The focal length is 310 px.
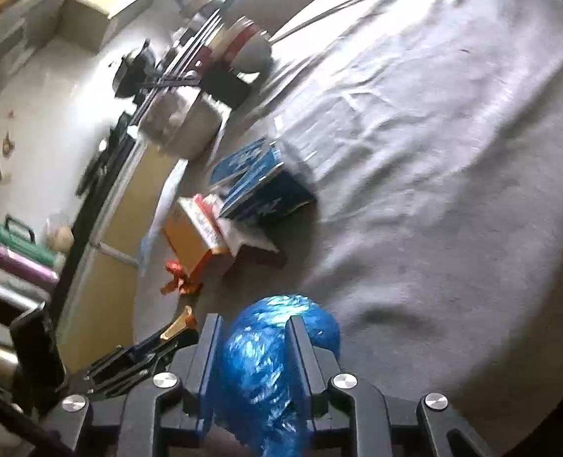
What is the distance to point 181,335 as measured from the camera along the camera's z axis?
23.6 centimetres

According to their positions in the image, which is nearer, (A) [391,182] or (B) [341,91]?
(A) [391,182]

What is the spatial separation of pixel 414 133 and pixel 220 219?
182 mm

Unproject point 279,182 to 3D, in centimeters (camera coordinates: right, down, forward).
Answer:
(-0.1, -3.7, 24.3)

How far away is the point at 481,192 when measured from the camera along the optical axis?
150 millimetres

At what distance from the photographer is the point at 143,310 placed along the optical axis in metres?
0.492

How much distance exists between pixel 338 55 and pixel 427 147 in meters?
0.247

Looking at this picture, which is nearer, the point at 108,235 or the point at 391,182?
the point at 391,182

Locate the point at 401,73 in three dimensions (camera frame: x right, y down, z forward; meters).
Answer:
(0.118, -0.149, 0.252)

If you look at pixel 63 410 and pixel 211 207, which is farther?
pixel 211 207

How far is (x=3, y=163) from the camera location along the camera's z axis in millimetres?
911

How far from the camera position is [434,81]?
0.215 metres

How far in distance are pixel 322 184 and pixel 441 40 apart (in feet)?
0.634

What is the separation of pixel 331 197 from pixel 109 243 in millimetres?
673

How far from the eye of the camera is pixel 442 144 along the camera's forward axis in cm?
18.7

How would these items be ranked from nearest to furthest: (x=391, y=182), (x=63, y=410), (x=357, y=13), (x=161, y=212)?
(x=63, y=410) → (x=391, y=182) → (x=357, y=13) → (x=161, y=212)

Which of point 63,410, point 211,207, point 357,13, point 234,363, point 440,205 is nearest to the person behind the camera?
point 63,410

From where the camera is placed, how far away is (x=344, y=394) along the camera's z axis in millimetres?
74

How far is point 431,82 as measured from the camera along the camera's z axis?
0.217 meters

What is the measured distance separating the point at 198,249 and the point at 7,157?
1351 mm

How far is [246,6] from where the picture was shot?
1303 mm

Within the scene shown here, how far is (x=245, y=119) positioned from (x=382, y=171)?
0.369 m

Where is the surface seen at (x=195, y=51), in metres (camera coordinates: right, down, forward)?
(-0.353, -0.774, 1.123)
